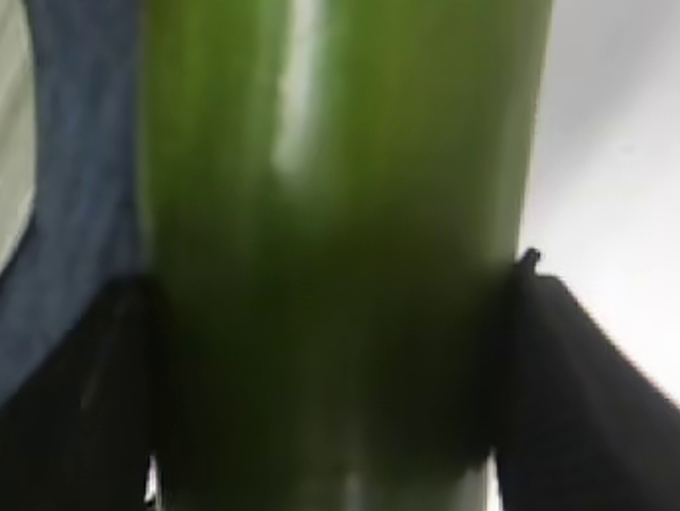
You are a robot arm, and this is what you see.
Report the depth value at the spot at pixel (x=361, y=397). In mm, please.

106 millimeters

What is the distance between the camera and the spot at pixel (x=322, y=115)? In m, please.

0.095 meters

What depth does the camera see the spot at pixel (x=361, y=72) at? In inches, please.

3.7 inches

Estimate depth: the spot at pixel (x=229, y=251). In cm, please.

10.2 centimeters

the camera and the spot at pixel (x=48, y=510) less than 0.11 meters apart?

Yes

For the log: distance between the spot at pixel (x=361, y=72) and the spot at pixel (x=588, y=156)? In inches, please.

7.8 inches

